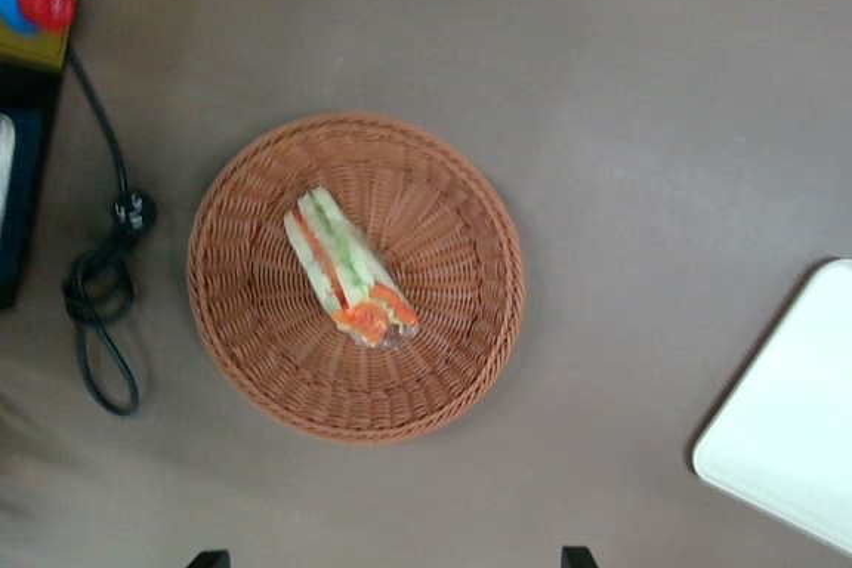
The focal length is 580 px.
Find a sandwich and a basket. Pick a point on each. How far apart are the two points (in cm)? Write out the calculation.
Sandwich: pixel (348, 269), depth: about 45.2 cm
Basket: pixel (445, 367), depth: about 55.5 cm
Difference in the image plane: about 11.0 cm
Depth difference = 55.5 - 45.2 = 10.3 cm
Total distance = sqrt(difference in the image plane^2 + depth difference^2) = sqrt(11.0^2 + 10.3^2) = 15.1 cm
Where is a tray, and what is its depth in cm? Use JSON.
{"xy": [843, 440], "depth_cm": 60.2}
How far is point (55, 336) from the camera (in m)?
0.561
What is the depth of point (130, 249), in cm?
53.2
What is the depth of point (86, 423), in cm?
58.3
